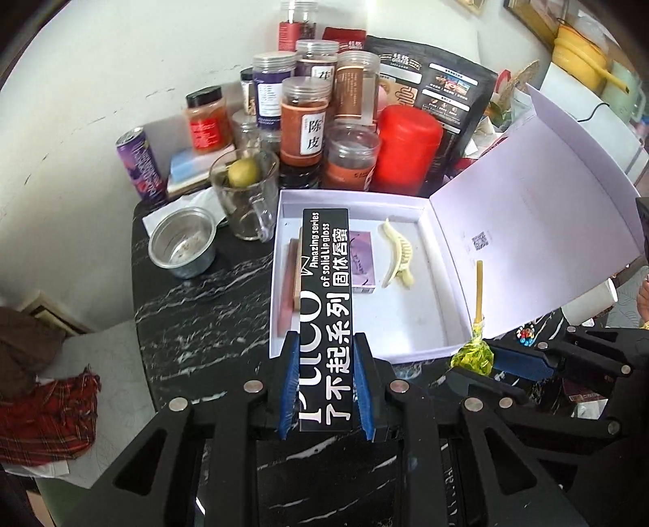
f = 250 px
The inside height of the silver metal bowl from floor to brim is 5.4 cm.
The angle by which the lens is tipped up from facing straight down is 33°.
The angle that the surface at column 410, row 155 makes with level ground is 90°.
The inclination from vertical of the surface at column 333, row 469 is 90°.
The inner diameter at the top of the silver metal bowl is 9.0 cm.
